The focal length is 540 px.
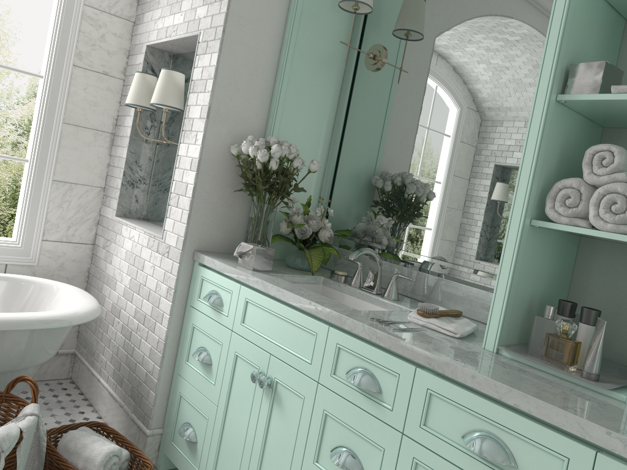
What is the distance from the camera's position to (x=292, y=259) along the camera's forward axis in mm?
2803

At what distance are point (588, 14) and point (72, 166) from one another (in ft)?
9.80

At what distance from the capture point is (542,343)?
5.65m

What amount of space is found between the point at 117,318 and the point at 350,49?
2.08 m

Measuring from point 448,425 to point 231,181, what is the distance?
1.70 m

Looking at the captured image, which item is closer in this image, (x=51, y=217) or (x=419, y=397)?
(x=419, y=397)

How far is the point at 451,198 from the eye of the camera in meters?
2.49

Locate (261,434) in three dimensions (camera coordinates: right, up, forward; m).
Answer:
(-0.21, -0.89, 2.18)

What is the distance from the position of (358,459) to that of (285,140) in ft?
4.97

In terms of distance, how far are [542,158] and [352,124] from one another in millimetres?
1420

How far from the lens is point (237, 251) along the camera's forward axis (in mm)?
2533

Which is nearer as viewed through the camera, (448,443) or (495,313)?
(448,443)

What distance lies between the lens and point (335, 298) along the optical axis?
8.68ft

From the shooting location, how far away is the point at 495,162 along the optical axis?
235cm

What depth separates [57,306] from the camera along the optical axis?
9.84 feet

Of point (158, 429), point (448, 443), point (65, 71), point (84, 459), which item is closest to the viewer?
point (448, 443)

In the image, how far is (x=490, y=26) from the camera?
245 centimetres

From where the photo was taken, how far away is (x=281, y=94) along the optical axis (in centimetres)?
288

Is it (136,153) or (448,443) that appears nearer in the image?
(448,443)

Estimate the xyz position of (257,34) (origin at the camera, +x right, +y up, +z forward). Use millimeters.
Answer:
(-290, 919, 2804)

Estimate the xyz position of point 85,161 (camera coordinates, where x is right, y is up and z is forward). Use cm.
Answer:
(-148, 33, 352)

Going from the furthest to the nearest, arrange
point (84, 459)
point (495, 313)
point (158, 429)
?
point (158, 429) > point (84, 459) > point (495, 313)

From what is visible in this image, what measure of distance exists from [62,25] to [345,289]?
237 centimetres
